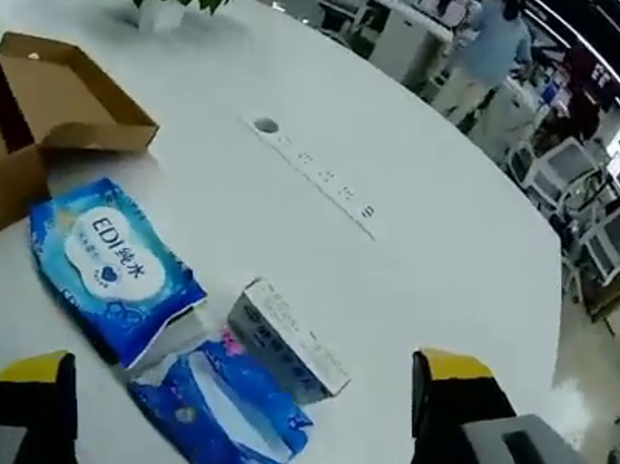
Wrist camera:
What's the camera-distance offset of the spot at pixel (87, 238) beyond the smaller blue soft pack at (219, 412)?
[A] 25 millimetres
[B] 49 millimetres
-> [B]
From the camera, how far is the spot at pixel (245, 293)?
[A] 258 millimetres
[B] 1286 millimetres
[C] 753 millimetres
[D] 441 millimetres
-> [A]
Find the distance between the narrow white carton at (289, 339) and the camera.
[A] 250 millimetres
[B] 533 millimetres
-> [A]
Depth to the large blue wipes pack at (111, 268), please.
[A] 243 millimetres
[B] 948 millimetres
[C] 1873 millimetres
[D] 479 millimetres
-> [A]
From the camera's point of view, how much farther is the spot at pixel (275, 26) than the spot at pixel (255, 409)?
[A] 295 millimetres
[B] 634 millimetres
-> [B]
